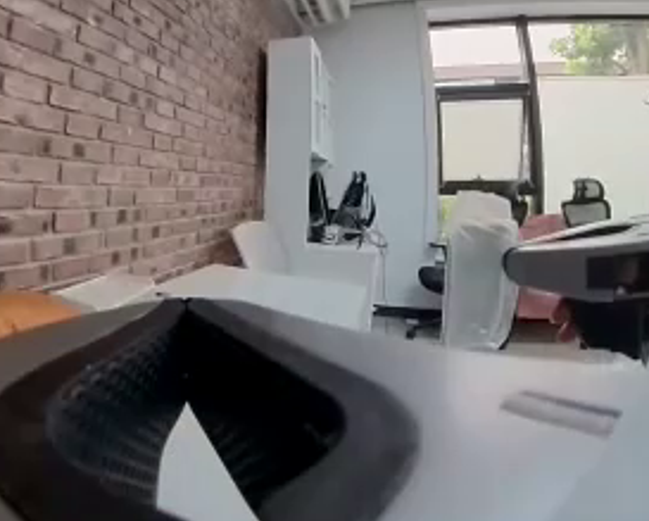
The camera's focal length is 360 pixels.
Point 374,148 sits 3.15 m from the camera.
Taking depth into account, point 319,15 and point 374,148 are 1.28 m apart.
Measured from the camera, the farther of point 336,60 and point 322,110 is point 336,60.
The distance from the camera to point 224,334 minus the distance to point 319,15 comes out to -2.62 m.
